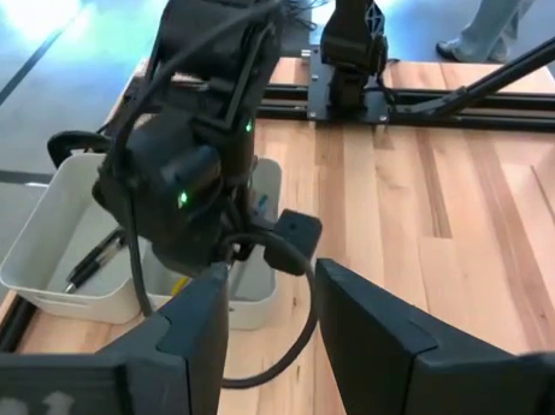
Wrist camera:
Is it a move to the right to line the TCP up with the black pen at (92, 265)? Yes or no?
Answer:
no
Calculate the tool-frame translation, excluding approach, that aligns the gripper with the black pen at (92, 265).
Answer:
left by 186 mm and down by 172 mm
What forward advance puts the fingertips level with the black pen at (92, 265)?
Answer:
329 mm
